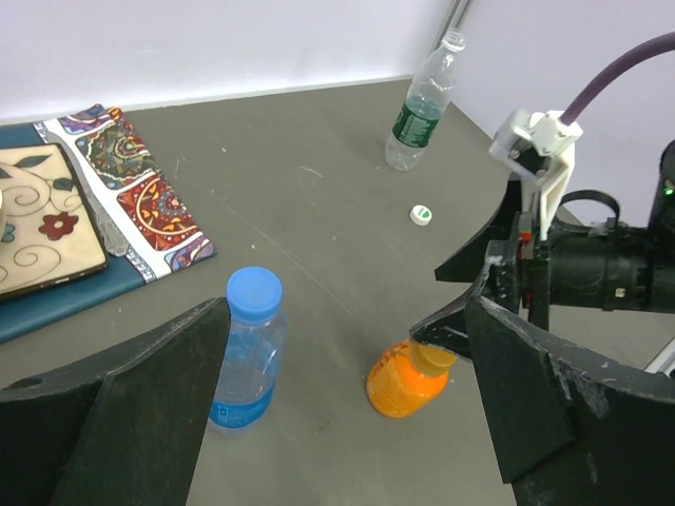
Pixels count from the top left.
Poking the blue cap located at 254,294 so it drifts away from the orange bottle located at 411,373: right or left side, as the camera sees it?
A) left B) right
B
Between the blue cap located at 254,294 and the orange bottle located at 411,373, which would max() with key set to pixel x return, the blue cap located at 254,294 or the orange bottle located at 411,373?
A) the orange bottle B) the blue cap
A
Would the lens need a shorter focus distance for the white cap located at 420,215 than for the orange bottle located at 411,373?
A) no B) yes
A
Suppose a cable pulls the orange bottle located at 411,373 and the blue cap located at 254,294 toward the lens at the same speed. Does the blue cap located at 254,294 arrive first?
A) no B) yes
B
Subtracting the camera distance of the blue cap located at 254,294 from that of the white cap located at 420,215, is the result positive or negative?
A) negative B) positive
B
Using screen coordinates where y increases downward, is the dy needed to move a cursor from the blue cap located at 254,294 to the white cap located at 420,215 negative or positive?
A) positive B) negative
B
